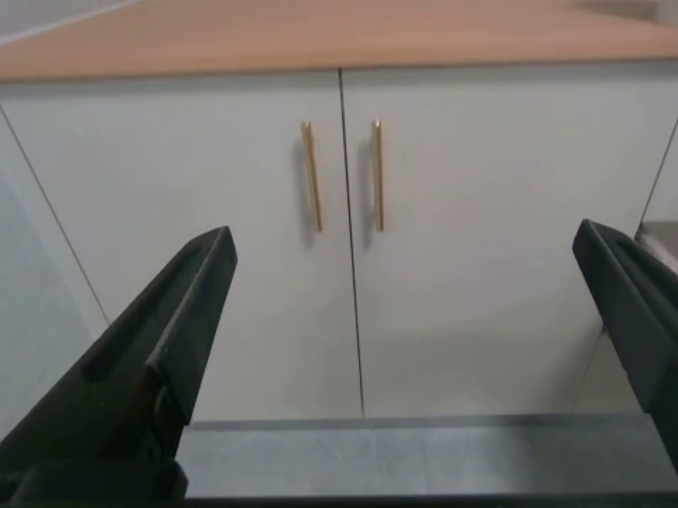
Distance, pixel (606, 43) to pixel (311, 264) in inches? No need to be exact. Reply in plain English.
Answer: The 3D distance between pixel (606, 43) and pixel (311, 264) comes to 18 inches.
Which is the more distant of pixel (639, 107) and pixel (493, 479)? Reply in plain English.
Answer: When pixel (639, 107) and pixel (493, 479) are compared by camera distance, the farther is pixel (493, 479).
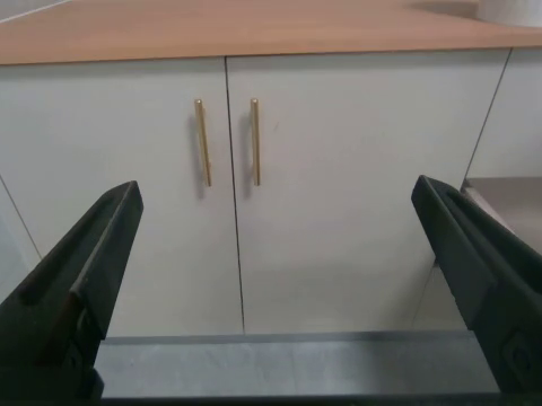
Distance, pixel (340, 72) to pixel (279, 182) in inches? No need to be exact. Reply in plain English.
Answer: The 3D distance between pixel (340, 72) and pixel (279, 182) comes to 8 inches.
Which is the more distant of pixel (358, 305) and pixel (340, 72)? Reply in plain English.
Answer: When pixel (358, 305) and pixel (340, 72) are compared by camera distance, the farther is pixel (358, 305).
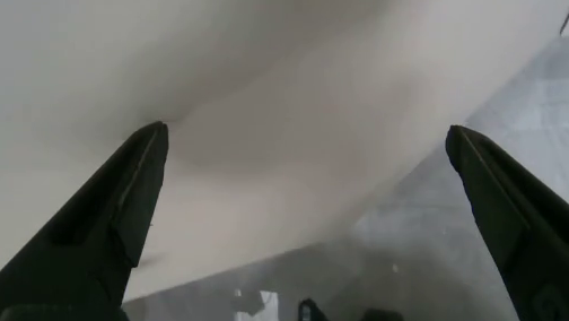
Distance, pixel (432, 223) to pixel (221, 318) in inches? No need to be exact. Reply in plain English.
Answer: The 3D distance between pixel (432, 223) and pixel (221, 318) comes to 19 inches.
